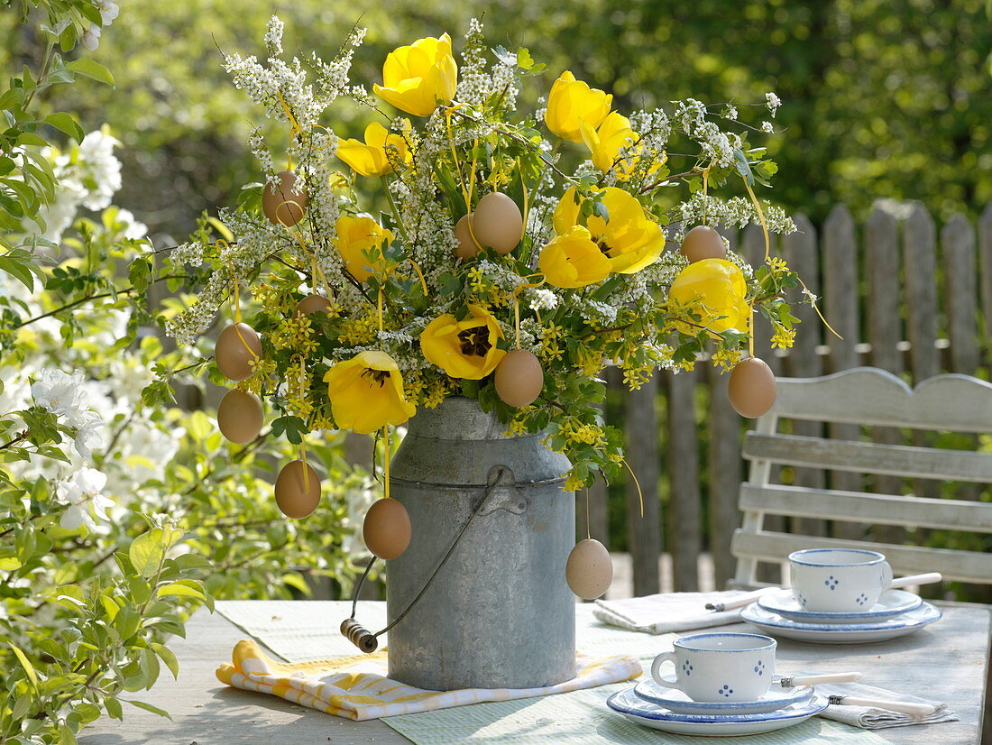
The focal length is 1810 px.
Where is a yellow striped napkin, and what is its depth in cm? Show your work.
Pixel: (381, 693)
Edge pixels: (217, 677), (637, 675)
Size in the image = √((637 - 217)² + (677 - 675)²) = 420 px
Real size ≈ 40.0 cm
Distance = focal length · real size / size in the image = 1810 · 40.0 / 420 = 172.4 cm
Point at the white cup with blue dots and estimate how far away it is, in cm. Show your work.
Pixel: (720, 666)
Edge pixels: (651, 669), (774, 665)
Size in the image = √((774 - 651)² + (669 - 665)²) = 123 px
Real size ≈ 10.8 cm
Distance = focal length · real size / size in the image = 1810 · 10.8 / 123 = 158.9 cm
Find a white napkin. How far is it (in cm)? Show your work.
Pixel: (667, 612)
Edge pixels: (594, 614), (739, 608)
Size in the image = √((739 - 594)² + (614 - 608)²) = 145 px
Real size ≈ 16.2 cm
Distance = focal length · real size / size in the image = 1810 · 16.2 / 145 = 202.2 cm
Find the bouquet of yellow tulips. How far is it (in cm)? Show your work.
Pixel: (476, 251)
Edge pixels: (174, 261), (789, 226)
Size in the image = √((789 - 174)² + (261 - 226)²) = 616 px
Real size ≈ 54.9 cm
Distance = focal length · real size / size in the image = 1810 · 54.9 / 616 = 161.3 cm
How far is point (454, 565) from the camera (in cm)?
166.4
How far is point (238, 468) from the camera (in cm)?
264.2
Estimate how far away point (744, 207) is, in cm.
166.4
